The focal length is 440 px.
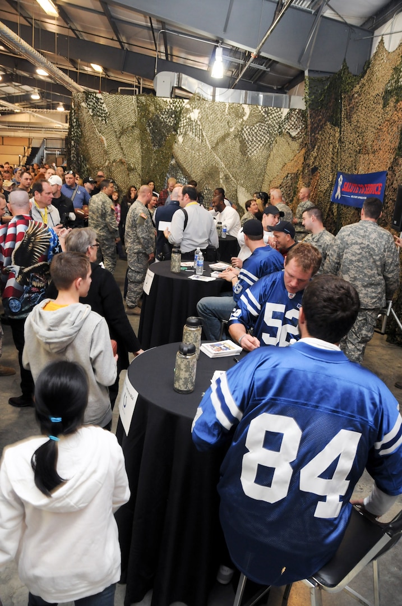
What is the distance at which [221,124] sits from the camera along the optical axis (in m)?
10.1

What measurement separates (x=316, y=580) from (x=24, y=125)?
90.9 feet

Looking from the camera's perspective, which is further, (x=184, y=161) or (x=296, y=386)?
(x=184, y=161)

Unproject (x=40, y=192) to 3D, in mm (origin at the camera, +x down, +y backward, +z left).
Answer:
(-1051, -4199, 1527)

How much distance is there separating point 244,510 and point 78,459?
56 centimetres

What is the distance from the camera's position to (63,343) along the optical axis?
1.93 metres

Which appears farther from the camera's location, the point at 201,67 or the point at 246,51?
the point at 201,67

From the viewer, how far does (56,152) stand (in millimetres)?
24281

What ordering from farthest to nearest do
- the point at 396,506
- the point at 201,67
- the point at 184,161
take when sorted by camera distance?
the point at 201,67
the point at 184,161
the point at 396,506

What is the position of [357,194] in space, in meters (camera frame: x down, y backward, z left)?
(-1.53, -6.29, -2.22)

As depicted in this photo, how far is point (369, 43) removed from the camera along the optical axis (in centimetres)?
702

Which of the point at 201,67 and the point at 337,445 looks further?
the point at 201,67

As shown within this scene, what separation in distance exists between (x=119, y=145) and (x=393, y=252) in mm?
8063

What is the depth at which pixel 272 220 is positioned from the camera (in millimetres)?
4609

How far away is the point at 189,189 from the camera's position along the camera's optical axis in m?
4.82

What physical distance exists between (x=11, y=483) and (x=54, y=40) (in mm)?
13083

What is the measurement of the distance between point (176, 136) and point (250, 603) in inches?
391

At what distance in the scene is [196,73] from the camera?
1285 centimetres

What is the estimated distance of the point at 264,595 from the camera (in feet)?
6.26

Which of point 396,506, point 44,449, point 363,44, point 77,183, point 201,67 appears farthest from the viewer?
point 201,67

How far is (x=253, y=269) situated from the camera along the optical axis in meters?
3.23

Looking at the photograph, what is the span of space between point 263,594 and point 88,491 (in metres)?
1.02

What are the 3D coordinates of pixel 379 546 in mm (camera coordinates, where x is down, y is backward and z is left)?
(745, -1354, -545)
